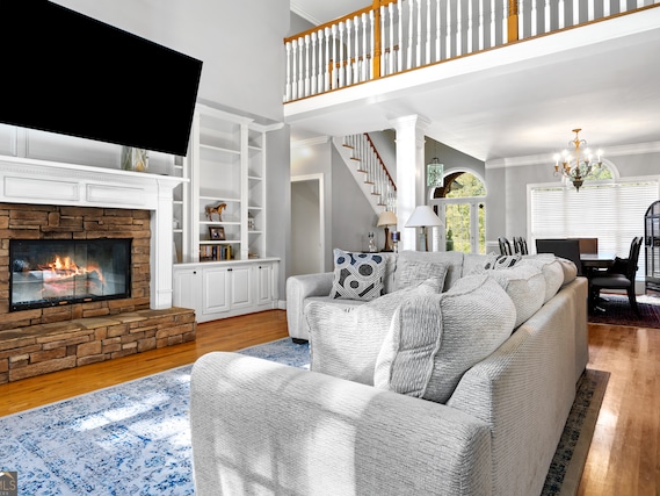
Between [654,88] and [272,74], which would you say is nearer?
[654,88]

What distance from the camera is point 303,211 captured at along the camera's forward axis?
8268 millimetres

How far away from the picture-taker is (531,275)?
1814 mm

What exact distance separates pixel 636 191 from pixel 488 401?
8514mm

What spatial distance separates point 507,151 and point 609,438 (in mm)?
6777

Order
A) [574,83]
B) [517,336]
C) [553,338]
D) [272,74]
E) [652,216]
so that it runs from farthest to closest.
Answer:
[652,216] → [272,74] → [574,83] → [553,338] → [517,336]

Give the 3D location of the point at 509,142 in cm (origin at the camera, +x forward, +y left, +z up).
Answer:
(731, -296, 174)

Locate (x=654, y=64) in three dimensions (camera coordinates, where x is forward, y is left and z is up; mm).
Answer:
(4109, -2973, 1681)

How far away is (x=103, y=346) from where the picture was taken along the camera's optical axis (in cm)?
346

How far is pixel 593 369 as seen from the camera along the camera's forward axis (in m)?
3.33

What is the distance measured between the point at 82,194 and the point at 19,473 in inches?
99.2

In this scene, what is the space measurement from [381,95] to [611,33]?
2.20m

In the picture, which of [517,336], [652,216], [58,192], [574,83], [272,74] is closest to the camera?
[517,336]

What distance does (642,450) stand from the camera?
2088 millimetres

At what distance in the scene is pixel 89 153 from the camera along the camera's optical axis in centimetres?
404

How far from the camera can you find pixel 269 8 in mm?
5783

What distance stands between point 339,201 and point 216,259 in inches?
102

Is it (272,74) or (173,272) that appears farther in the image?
(272,74)

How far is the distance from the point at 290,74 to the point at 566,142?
184 inches

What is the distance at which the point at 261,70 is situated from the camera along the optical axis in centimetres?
566

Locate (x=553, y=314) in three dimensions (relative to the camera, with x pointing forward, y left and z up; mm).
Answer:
(1821, -915, -271)

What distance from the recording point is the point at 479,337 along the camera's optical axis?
116 cm

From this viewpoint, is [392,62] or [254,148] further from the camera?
[254,148]
